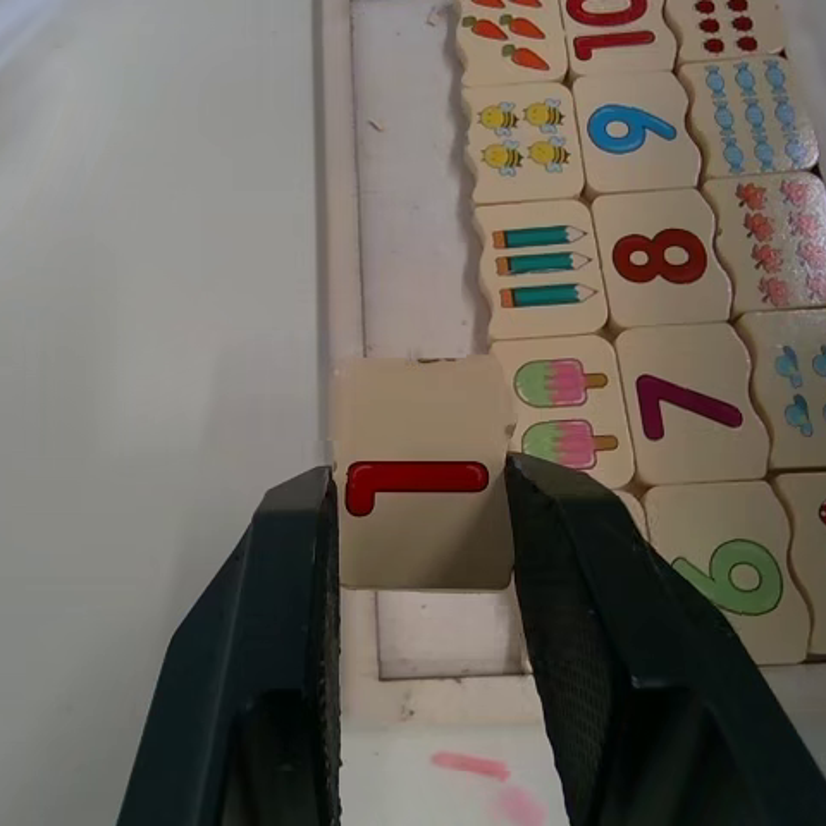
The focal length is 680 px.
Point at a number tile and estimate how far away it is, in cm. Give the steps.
Position in the image: (649, 231)
Endpoints: (602, 267), (713, 251)
Size in the image = sqrt((713 - 602)^2 + (267 - 251)^2) = 112 px
True size ≈ 2.6 cm
Distance from the camera = focal length * true size / size in the image = 680 * 2.6 / 112 = 15.8 cm
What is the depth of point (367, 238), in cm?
17.0
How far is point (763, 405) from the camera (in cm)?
14.5
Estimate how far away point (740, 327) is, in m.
0.151
